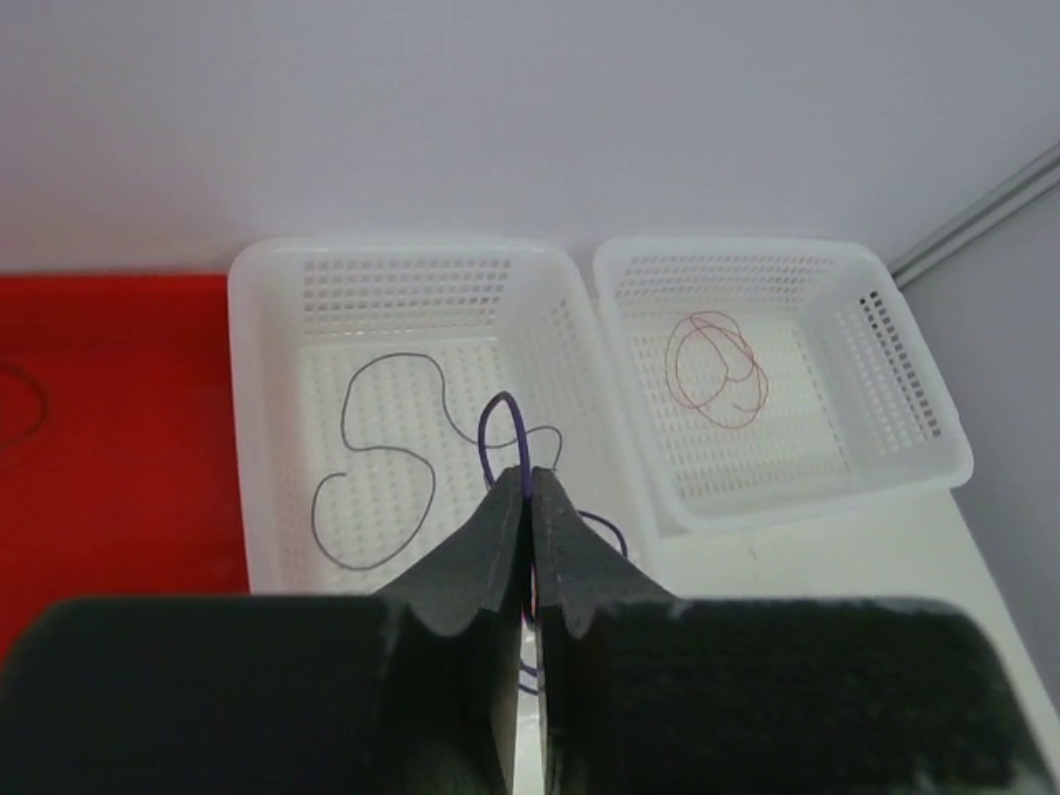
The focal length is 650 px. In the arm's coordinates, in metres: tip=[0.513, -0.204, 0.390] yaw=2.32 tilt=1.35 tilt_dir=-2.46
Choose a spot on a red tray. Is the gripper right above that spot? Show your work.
Red tray: at (120, 496)
Spot straight below the gripper: (344, 659)
Offset right in the picture ~ -0.168 m
Offset up in the picture ~ 0.104 m
Picture right, in the arm's axes = (cos(yaw), sin(yaw)) = (cos(2.32), sin(2.32)) = (-0.681, 0.732)
Picture up, in the arm's axes = (-sin(yaw), cos(yaw)) = (-0.732, -0.681)
Move = offset right * picture right + offset up * picture up = -0.168 * (-0.681, 0.732) + 0.104 * (-0.732, -0.681) = (0.038, -0.194) m
Goal = tip + move = (0.513, -0.204) + (0.038, -0.194) = (0.551, -0.398) m
Length of the move = sqrt(0.038**2 + (-0.194)**2) = 0.198 m
Lined up (within 0.02 m)? 0.198 >= 0.02, so no
